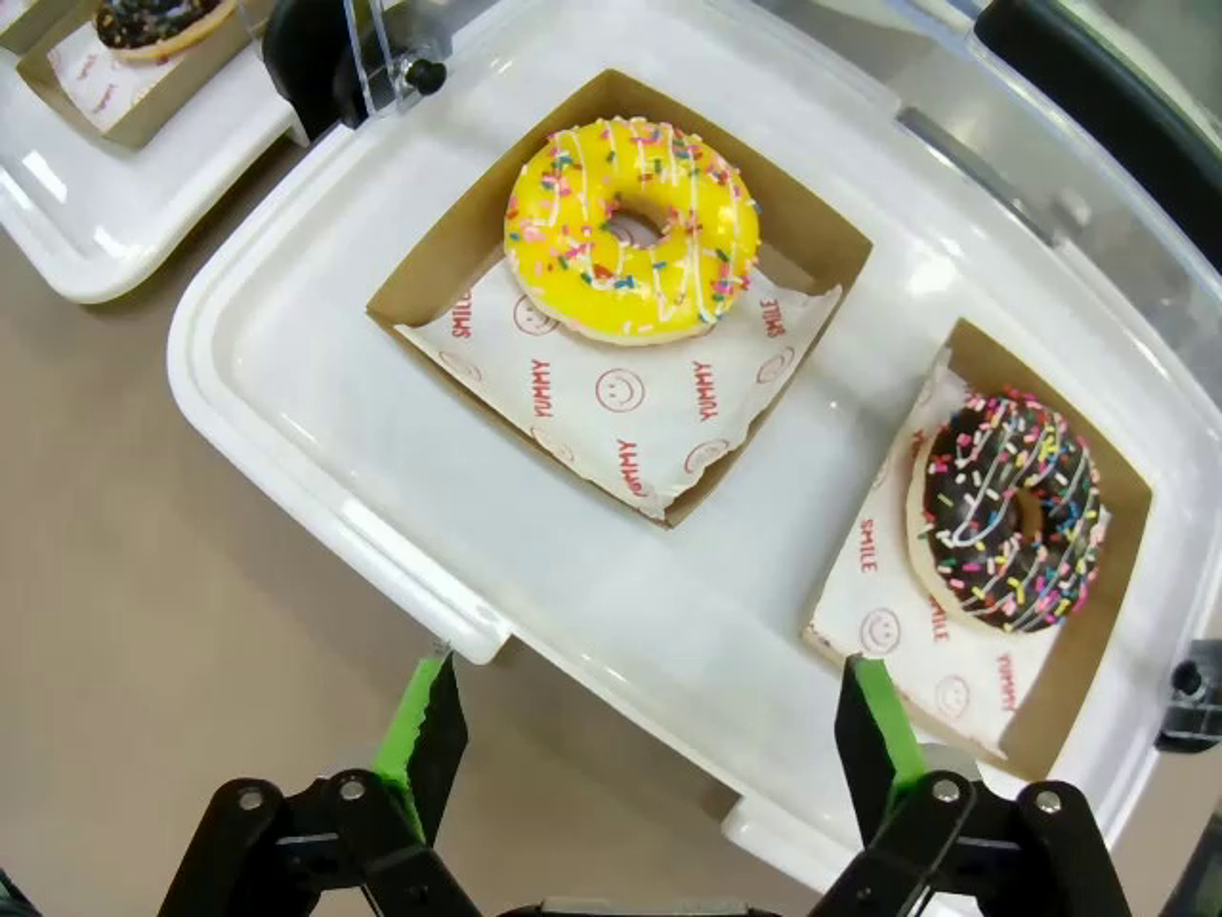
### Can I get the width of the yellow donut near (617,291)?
9.2 cm

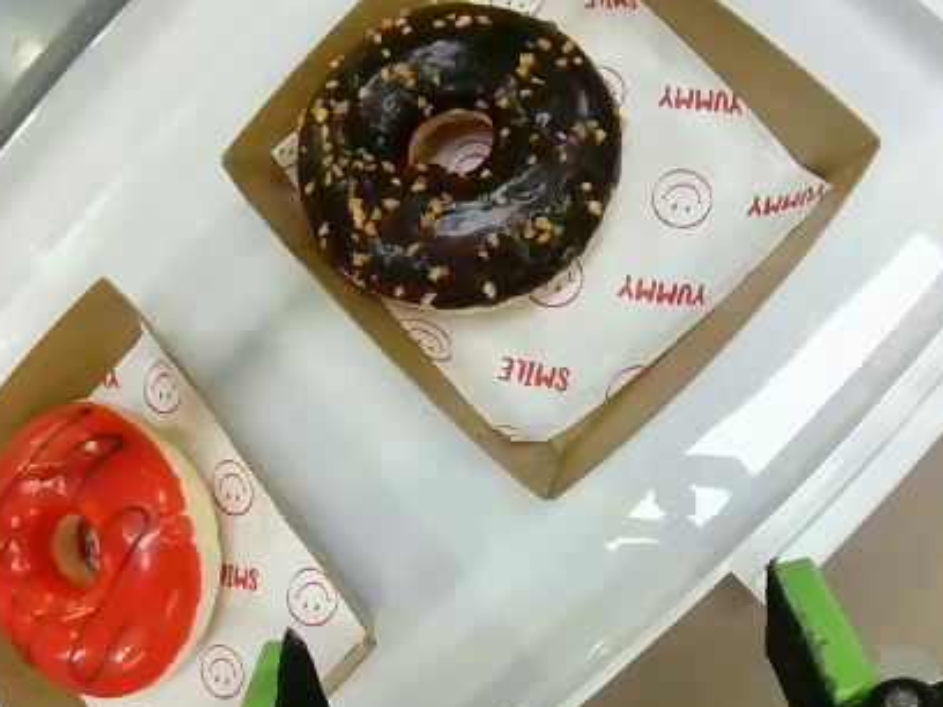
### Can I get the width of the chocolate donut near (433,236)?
8.8 cm

